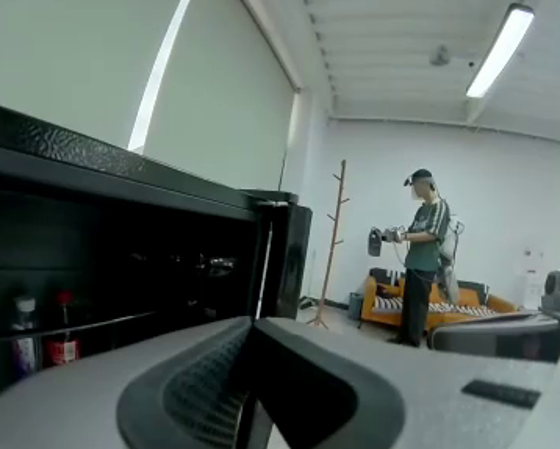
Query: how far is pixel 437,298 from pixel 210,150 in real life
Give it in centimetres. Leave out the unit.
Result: 293
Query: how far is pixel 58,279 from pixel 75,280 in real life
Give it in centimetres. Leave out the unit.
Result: 3
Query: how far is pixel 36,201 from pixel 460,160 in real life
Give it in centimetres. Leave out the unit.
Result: 388
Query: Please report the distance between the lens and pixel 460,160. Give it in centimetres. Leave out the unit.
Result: 277
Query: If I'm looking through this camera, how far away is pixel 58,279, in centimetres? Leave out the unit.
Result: 31
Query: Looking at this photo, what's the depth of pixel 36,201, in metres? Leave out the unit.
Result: 0.26
